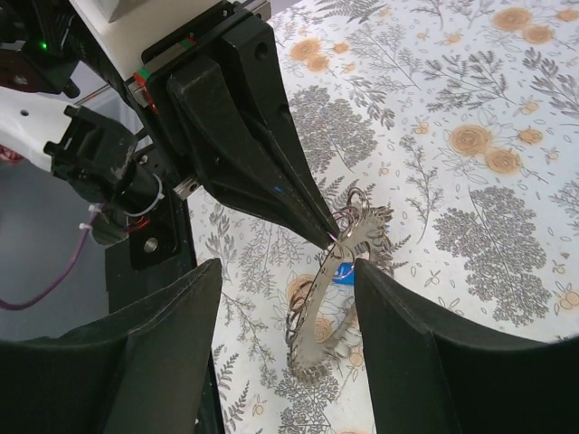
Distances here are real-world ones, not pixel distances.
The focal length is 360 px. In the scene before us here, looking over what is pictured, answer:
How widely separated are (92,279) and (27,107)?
0.227 meters

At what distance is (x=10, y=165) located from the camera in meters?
0.660

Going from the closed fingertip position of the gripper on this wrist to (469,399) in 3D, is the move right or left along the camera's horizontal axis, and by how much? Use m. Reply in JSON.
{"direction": "right", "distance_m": 0.030}

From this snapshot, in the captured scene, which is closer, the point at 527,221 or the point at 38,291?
the point at 527,221

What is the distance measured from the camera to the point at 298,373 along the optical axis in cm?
32.7

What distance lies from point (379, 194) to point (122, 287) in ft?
1.094

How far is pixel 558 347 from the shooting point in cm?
4.0

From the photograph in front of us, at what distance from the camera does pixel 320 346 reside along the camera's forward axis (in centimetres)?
33.2

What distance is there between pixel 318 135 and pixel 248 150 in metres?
0.289

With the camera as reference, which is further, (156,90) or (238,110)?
(238,110)

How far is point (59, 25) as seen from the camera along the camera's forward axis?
0.206 meters

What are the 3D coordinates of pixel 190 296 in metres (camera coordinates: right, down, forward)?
(-0.029, 0.022, 0.102)

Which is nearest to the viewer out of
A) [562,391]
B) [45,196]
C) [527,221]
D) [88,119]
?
[562,391]

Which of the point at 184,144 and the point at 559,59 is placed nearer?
the point at 184,144

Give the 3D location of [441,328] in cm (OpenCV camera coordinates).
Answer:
(3.3, 2.3, 7.7)

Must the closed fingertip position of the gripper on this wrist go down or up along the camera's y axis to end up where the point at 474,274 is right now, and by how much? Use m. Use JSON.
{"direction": "down", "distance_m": 0.029}

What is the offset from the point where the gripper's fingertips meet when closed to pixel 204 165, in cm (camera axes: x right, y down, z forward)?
(-4.5, -5.0, 4.5)

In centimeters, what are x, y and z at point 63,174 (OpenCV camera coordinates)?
(-24.1, -5.0, 37.5)

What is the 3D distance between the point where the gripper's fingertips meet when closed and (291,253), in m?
0.240

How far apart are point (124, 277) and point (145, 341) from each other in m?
0.426

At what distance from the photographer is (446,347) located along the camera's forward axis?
6.1 cm

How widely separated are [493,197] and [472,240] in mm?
49

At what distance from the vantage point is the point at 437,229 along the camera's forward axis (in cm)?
34.8

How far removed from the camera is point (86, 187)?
384mm

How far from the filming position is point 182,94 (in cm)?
14.3

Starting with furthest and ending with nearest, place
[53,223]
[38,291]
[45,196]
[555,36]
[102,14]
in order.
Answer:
[45,196] > [53,223] > [38,291] > [555,36] > [102,14]

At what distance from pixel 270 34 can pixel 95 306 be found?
42.3 cm
